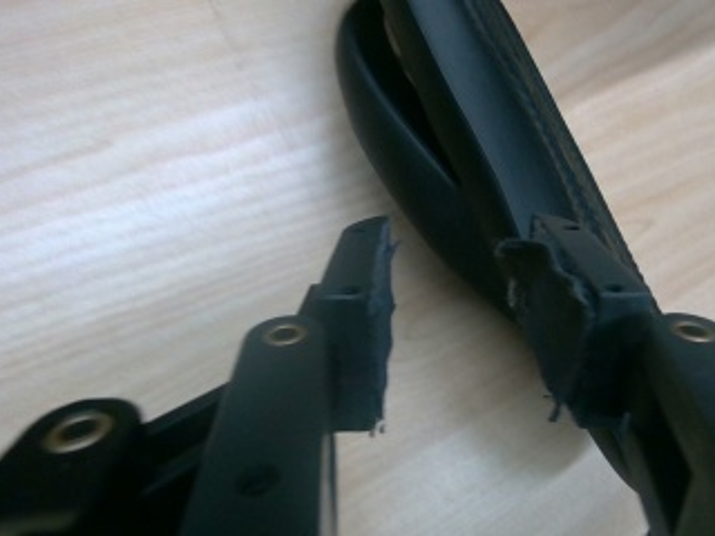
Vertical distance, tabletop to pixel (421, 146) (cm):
4.9
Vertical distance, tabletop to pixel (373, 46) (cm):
4.6
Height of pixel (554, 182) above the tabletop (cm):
6.7
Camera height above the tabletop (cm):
21.2
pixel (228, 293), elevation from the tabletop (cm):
0.0
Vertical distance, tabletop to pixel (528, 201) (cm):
6.7
